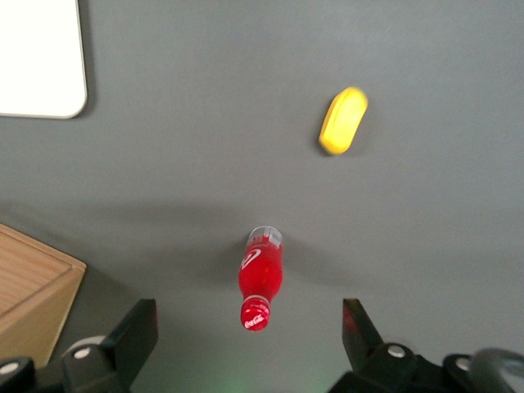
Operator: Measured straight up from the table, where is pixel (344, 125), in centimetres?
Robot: 4.5
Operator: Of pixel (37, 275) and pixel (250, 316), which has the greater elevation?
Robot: pixel (250, 316)
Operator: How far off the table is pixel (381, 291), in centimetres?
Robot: 0.0
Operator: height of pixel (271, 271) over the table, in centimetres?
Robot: 12.3
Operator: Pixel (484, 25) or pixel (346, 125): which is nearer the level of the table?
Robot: pixel (484, 25)
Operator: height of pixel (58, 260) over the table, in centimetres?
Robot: 2.3
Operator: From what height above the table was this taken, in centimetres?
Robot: 44.3
